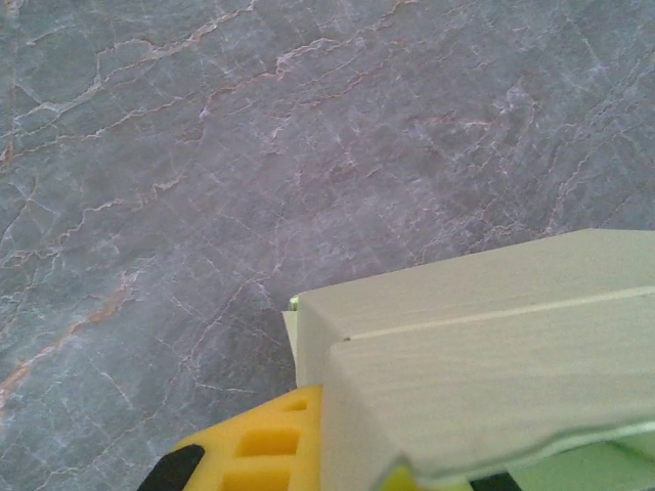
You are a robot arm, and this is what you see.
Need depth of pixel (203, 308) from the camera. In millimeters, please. The depth is 196 mm.
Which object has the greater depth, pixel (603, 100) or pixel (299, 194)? Pixel (603, 100), it's more distant.
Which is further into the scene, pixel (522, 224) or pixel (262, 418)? Pixel (522, 224) sits farther back.
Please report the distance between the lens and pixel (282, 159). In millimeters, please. I'd say 215 mm.
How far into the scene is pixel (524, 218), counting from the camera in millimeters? It's about 234 mm away.
